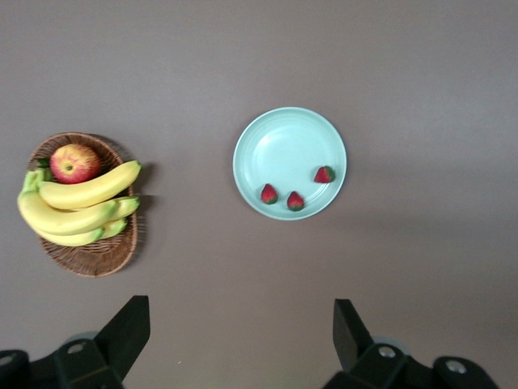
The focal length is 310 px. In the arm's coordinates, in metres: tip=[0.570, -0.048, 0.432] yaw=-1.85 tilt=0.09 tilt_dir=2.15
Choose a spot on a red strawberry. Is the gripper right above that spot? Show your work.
Red strawberry: pixel (269, 194)
Spot straight below the gripper: (269, 196)
Error right in the image ≈ -0.002 m
Error up in the image ≈ 0.003 m
Image right, in the arm's axes = (cos(yaw), sin(yaw)) = (cos(-1.85), sin(-1.85)) = (-0.276, -0.961)
Image up, in the arm's axes = (-sin(yaw), cos(yaw)) = (0.961, -0.276)
Move = error right × image right + error up × image up = -0.002 × (-0.276, -0.961) + 0.003 × (0.961, -0.276) = (0.003, 0.001) m
New position = tip + move = (0.570, -0.048) + (0.003, 0.001) = (0.573, -0.047) m
Length of the move = √(0.003² + 0.001²) = 0.003 m
Lined up (within 0.02 m)? 0.003 < 0.02, so yes
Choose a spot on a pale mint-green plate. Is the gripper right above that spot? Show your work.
Pale mint-green plate: pixel (283, 147)
Spot straight below the gripper: (269, 196)
Error right in the image ≈ 0.025 m
Error up in the image ≈ 0.086 m
Image right, in the arm's axes = (cos(yaw), sin(yaw)) = (cos(-1.85), sin(-1.85)) = (-0.276, -0.961)
Image up, in the arm's axes = (-sin(yaw), cos(yaw)) = (0.961, -0.276)
Move = error right × image right + error up × image up = 0.025 × (-0.276, -0.961) + 0.086 × (0.961, -0.276) = (0.076, -0.048) m
New position = tip + move = (0.570, -0.048) + (0.076, -0.048) = (0.646, -0.096) m
Length of the move = √(0.076² + (-0.048)²) = 0.090 m
Lined up (within 0.02 m)? 0.090 ≥ 0.02, so no
